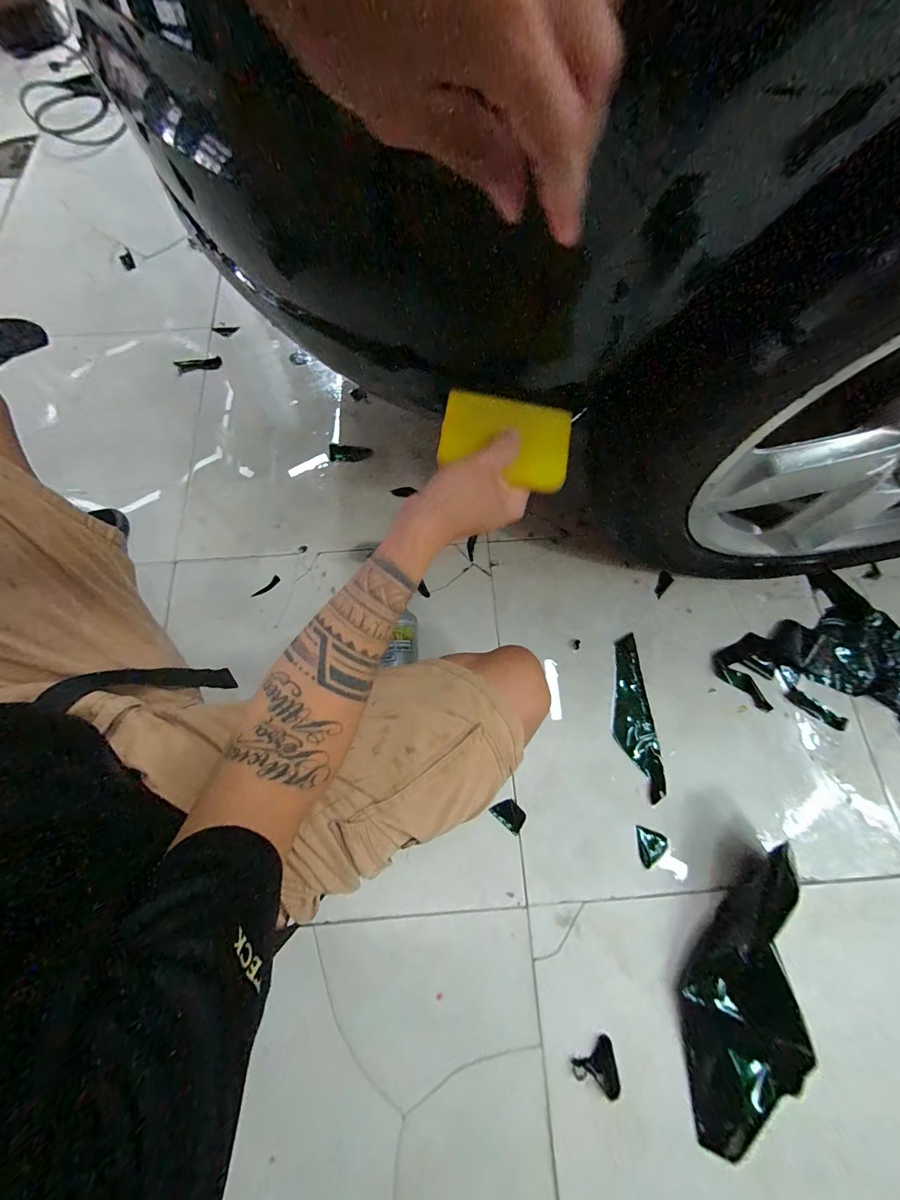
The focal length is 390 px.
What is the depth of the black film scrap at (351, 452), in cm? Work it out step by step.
Edge pixels: (328, 453), (373, 454)
Real size ≈ 9.5 cm
Size in the image = sqrt((373 - 328)^2 + (454 - 453)^2) = 45 px
Depth = focal length * real size / size in the image = 390 * 9.5 / 45 = 82.3 cm
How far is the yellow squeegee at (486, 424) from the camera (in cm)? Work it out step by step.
Edge pixels: (441, 430), (569, 454)
Real size ≈ 10.3 cm
Size in the image = sqrt((569 - 441)^2 + (454 - 430)^2) = 130 px
Depth = focal length * real size / size in the image = 390 * 10.3 / 130 = 30.9 cm
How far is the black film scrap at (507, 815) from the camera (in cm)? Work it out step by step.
Edge pixels: (490, 806), (519, 835)
Real size ≈ 6.4 cm
Size in the image = sqrt((519 - 490)^2 + (835 - 806)^2) = 41 px
Depth = focal length * real size / size in the image = 390 * 6.4 / 41 = 60.9 cm
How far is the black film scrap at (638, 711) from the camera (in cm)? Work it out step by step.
Edge pixels: (615, 641), (654, 805)
Real size ≈ 28.5 cm
Size in the image = sqrt((654 - 615)^2 + (805 - 641)^2) = 169 px
Depth = focal length * real size / size in the image = 390 * 28.5 / 169 = 65.8 cm
